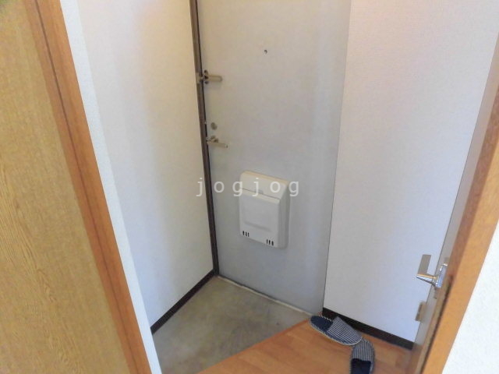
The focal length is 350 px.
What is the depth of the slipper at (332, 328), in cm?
173.1
